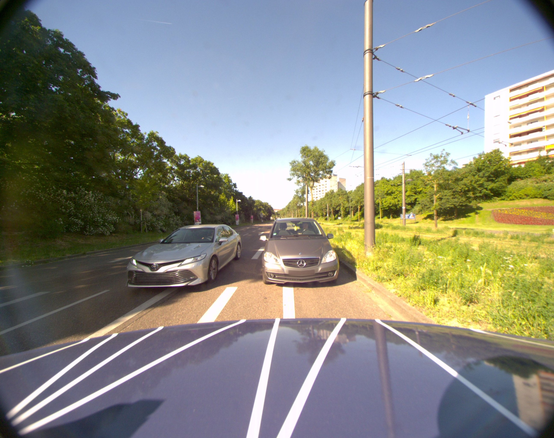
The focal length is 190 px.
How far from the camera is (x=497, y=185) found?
1344 inches

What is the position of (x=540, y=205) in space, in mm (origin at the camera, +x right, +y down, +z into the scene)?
(40972, -2468, 30383)

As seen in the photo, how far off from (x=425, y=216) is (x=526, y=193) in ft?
46.4

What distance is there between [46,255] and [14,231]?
14.4ft

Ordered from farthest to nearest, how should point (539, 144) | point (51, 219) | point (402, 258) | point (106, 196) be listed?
point (539, 144)
point (106, 196)
point (51, 219)
point (402, 258)

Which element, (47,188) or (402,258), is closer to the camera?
(402,258)

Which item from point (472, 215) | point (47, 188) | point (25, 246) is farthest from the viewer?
point (472, 215)

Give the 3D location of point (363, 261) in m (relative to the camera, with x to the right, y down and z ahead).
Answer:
(2.54, 1.19, 5.81)

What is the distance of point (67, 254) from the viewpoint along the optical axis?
9.71 m

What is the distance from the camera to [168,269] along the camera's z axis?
4.08 m

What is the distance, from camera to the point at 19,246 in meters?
10.2

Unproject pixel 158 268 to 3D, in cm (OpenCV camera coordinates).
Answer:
(-252, 98, 408)

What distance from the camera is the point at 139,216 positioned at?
2051cm

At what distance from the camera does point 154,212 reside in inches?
884

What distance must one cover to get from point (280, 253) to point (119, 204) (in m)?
21.5

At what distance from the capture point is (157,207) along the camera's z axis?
23.1 metres

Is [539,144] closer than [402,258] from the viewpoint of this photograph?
No

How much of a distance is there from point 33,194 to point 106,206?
5.22 m

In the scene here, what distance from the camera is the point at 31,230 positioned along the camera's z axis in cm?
1185

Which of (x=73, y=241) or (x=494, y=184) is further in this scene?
(x=494, y=184)

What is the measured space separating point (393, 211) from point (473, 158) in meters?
19.9

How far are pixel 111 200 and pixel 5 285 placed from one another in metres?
15.1

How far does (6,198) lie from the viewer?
430 inches
